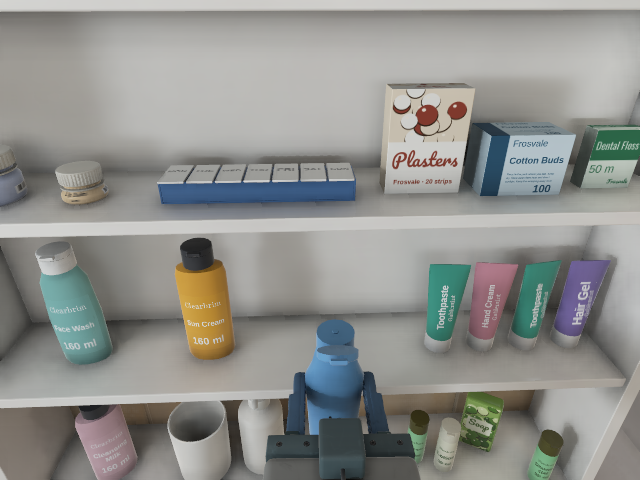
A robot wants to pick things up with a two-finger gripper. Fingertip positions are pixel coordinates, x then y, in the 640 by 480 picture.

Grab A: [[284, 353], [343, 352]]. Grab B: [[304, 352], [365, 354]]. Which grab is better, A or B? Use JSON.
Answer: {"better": "B", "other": "finger_hits_object"}

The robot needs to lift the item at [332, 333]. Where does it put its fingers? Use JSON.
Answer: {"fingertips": [[305, 360], [367, 358]]}

